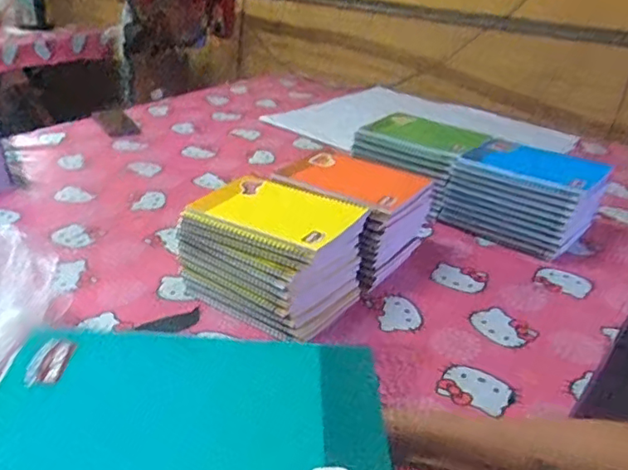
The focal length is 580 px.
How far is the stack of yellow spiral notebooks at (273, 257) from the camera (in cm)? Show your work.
Opposite edges: (178, 257), (360, 257)
Real size ≈ 24.8 cm
Apparent size = 360 - 178 = 182 px
Distance = focal length × real size / apparent size = 580 × 24.8 / 182 = 79.0 cm
